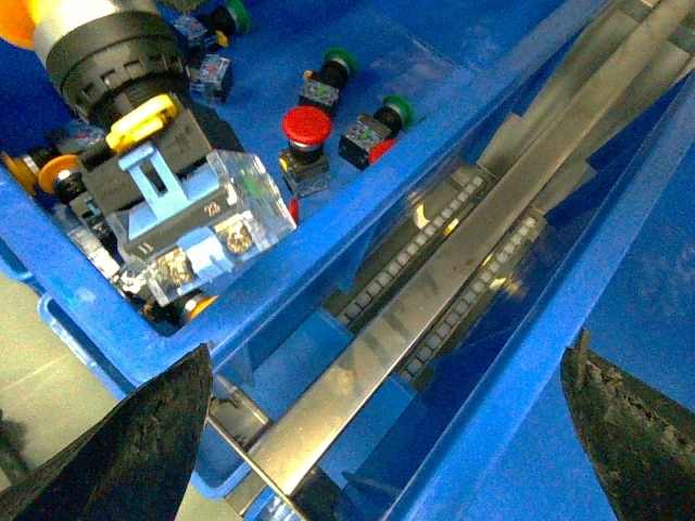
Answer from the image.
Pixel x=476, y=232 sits 40cm from the camera.
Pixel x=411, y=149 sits 22cm from the camera.
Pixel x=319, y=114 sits 35cm from the camera.
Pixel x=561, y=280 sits 20cm from the camera.
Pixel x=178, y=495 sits 9cm from the camera.
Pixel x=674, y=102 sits 28cm from the camera.
